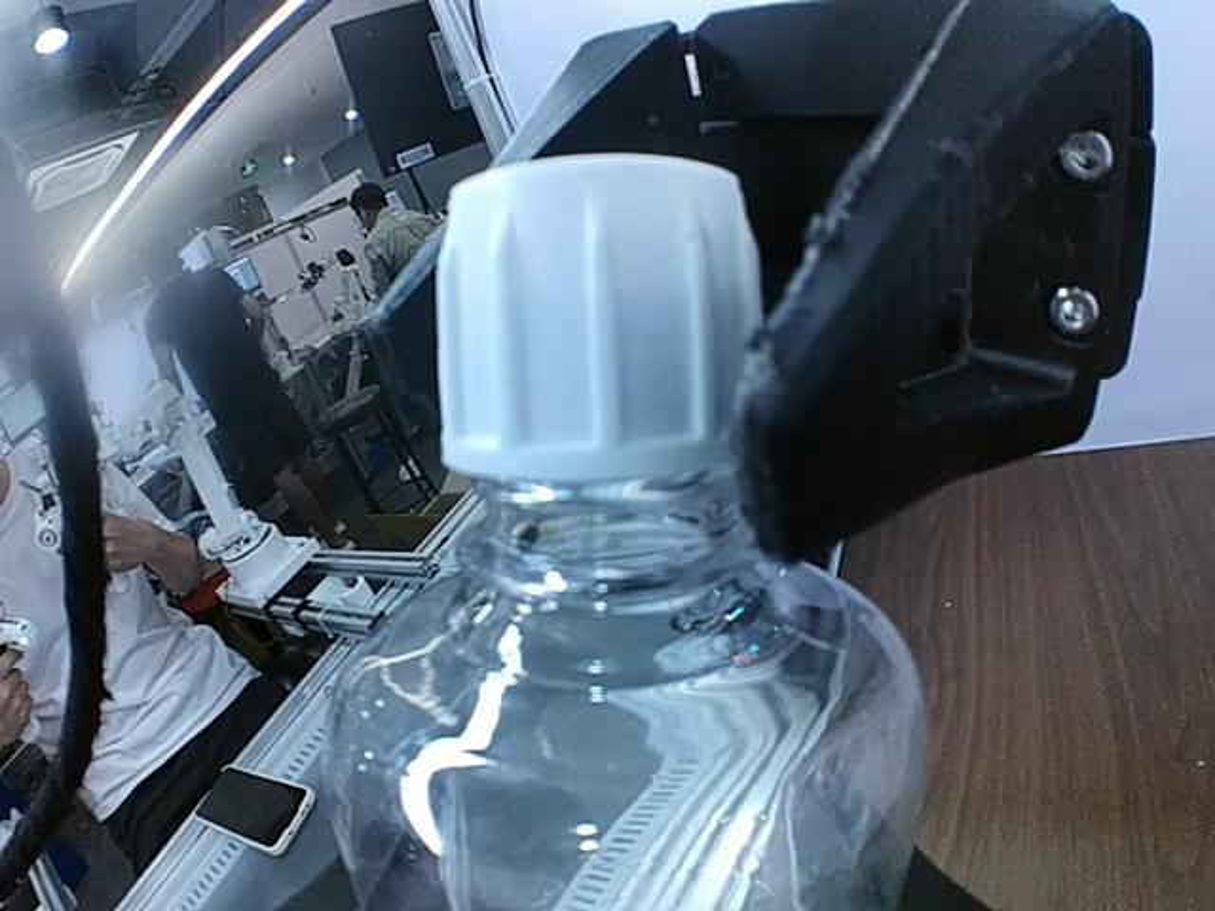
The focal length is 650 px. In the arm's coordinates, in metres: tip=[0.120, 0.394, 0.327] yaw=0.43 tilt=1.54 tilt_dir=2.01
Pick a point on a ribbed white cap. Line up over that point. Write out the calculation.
Ribbed white cap: at (593, 316)
Spot straight below the gripper: (627, 796)
Offset right in the picture: about 0.021 m, after correcting for the viewing angle (in raw pixels, the point is left of the landing spot)
Offset up in the picture: about -0.001 m
Picture right, in the arm's axes = (cos(yaw), sin(yaw)) = (cos(0.43), sin(0.43)) = (0.909, 0.417)
Picture up, in the arm's axes = (-sin(yaw), cos(yaw)) = (-0.417, 0.909)
Move = offset right * picture right + offset up * picture up = 0.021 * (0.909, 0.417) + (-0.001) * (-0.417, 0.909) = (0.020, 0.008) m
Goal = tip + move = (0.120, 0.394) + (0.020, 0.008) = (0.140, 0.402) m
Length of the move = sqrt(0.020^2 + 0.008^2) = 0.022 m
Lined up to begin with (within 0.02 m)? 0.022 >= 0.02, so no
